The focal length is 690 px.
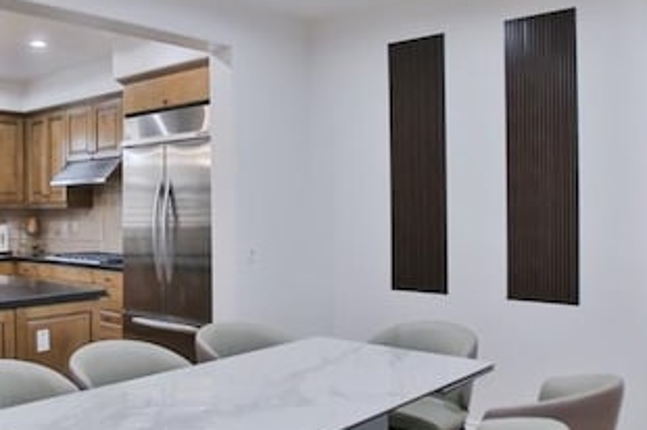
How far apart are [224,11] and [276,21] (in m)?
0.53

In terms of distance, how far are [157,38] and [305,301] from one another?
2.01m

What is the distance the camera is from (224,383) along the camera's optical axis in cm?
248

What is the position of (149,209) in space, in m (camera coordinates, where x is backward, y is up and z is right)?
(-4.87, 0.04, -1.27)

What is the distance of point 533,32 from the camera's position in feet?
13.3

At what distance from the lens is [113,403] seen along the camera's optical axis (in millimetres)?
2161

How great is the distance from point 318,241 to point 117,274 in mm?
1702

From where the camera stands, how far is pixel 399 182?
15.0 feet

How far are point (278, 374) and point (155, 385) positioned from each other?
0.48 metres

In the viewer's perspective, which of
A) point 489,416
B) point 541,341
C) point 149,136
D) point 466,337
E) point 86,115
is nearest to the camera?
point 489,416

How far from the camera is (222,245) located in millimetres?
4423

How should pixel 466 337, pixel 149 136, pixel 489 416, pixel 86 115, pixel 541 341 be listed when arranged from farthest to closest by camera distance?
1. pixel 86 115
2. pixel 149 136
3. pixel 541 341
4. pixel 466 337
5. pixel 489 416

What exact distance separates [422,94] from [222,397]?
2.74m

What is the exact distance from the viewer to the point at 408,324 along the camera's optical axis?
3509mm

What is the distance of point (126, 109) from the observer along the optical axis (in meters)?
5.07

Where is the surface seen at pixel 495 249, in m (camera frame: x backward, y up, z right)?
(-4.21, -0.20, 0.99)

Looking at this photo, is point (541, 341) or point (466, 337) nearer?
point (466, 337)

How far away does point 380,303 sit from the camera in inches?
184

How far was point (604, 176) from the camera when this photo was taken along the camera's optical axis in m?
3.84

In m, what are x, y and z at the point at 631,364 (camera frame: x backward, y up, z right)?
(-3.77, -0.77, 1.55)

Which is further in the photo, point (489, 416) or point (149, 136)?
point (149, 136)

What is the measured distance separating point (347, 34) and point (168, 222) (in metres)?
1.80

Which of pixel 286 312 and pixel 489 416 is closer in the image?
pixel 489 416
